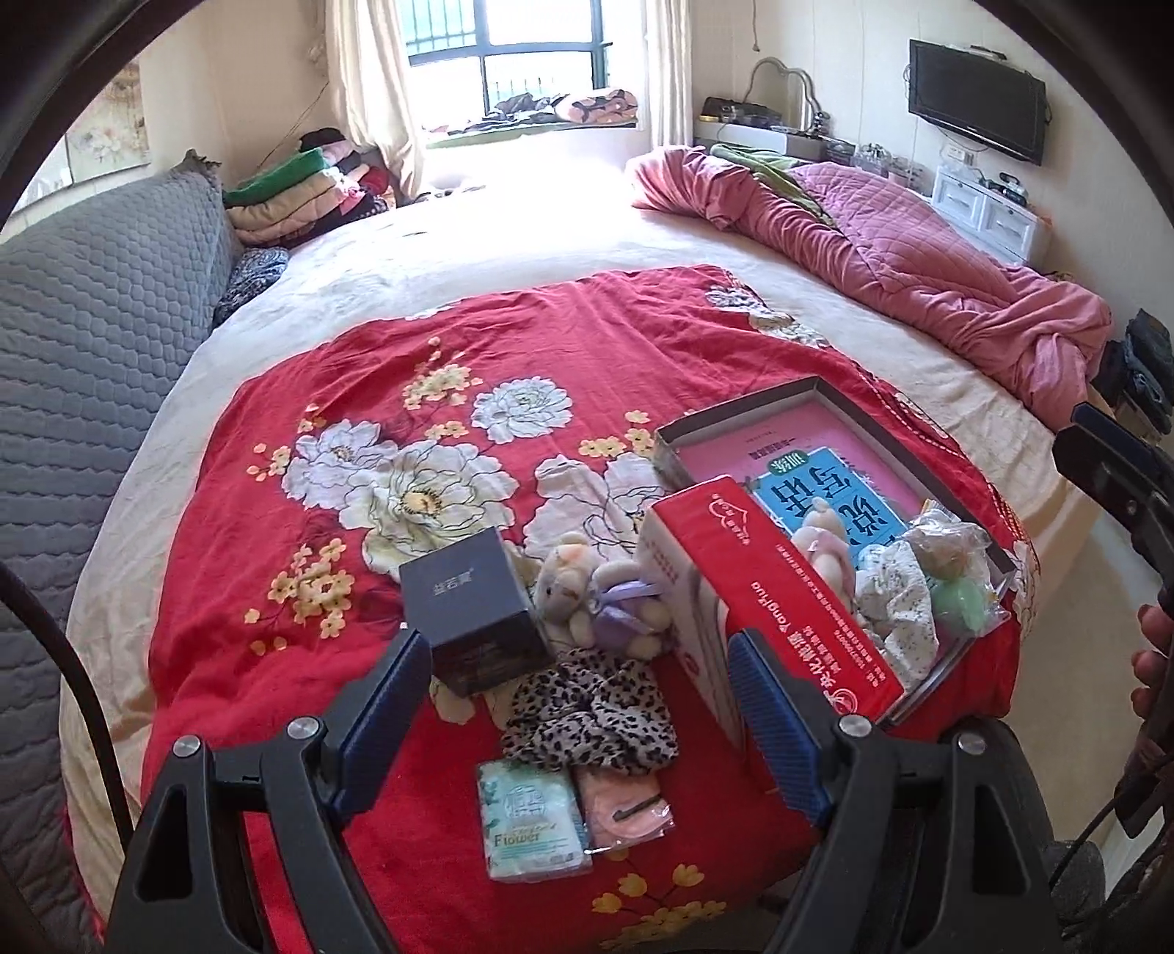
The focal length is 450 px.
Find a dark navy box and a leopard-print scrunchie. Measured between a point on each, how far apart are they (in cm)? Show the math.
Dark navy box: at (478, 608), depth ≈ 25.2 cm
Leopard-print scrunchie: at (588, 716), depth ≈ 24.9 cm
Difference in the image plane ≈ 9.1 cm
Depth difference = 25.2 - 24.9 = 0.3 cm
Total distance = √(difference in the image plane² + depth difference²) = √(9.1² + 0.3²) = 9.1 cm
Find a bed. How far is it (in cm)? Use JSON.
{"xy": [513, 220], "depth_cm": 99.1}
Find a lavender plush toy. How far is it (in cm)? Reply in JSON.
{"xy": [623, 616], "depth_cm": 26.3}
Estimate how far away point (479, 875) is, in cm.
19.9
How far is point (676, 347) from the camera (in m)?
0.521
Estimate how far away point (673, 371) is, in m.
0.486
